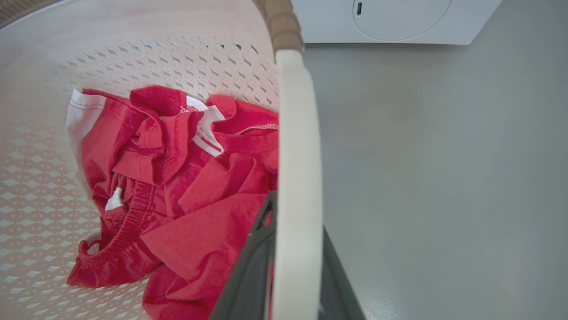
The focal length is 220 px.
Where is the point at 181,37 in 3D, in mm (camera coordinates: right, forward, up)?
(-70, 147, 96)

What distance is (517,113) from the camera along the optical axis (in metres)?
0.16

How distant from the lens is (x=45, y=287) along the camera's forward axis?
167 mm

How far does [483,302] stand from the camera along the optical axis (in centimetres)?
15.9

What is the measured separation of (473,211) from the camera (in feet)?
0.54

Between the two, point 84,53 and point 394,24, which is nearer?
point 84,53

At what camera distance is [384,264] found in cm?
18.3

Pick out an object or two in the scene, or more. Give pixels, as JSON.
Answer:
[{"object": "white bar", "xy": [297, 151]}]

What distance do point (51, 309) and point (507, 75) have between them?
40.2 centimetres

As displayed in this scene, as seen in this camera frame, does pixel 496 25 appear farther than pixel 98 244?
No

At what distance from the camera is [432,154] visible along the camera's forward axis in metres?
0.18

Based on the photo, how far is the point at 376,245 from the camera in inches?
7.35

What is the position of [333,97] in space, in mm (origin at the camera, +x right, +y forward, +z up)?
(48, 210, 78)

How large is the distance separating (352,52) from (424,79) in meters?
0.07

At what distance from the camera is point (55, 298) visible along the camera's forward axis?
0.541 feet

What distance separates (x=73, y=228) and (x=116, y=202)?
0.05m

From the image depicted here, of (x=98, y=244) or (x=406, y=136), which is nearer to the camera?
(x=406, y=136)

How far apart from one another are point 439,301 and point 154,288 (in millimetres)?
245
